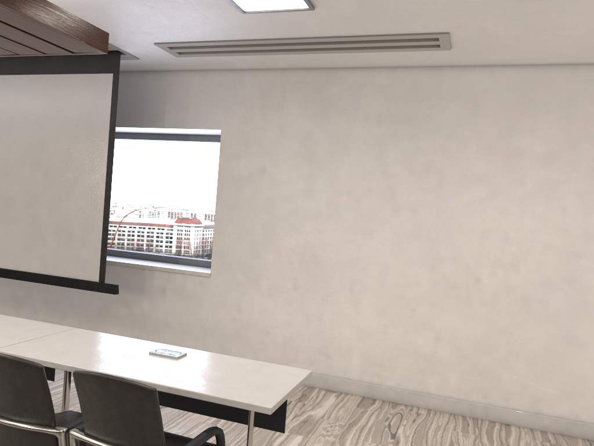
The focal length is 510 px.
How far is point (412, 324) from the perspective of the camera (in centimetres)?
447

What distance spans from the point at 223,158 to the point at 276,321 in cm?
166

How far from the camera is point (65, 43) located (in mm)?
3002

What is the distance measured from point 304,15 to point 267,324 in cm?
278

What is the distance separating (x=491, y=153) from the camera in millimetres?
4273

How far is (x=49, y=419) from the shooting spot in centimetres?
209

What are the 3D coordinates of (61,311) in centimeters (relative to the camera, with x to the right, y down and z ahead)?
(-260, 98, 569)

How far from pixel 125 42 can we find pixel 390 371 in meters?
3.67

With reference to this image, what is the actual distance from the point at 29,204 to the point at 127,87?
1541 millimetres

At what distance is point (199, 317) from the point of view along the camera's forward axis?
514 cm

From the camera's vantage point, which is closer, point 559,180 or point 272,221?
point 559,180

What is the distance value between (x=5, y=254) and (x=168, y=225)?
162 centimetres

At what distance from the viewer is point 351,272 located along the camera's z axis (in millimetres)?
4648

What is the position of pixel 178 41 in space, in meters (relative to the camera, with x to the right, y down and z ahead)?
(-0.99, -1.51, 4.28)

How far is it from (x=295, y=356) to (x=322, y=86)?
8.25 feet

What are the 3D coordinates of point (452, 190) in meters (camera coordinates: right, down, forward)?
(1.32, -0.28, 4.37)

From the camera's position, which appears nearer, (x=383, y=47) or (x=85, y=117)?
(x=383, y=47)

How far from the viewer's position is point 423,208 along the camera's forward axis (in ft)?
14.6

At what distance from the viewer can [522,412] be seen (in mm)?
4160

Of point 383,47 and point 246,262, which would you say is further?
point 246,262

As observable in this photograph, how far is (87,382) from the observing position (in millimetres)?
1948

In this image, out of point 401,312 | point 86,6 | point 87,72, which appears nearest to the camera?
point 86,6

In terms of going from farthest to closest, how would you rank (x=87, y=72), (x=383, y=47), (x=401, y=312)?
(x=87, y=72) > (x=401, y=312) > (x=383, y=47)
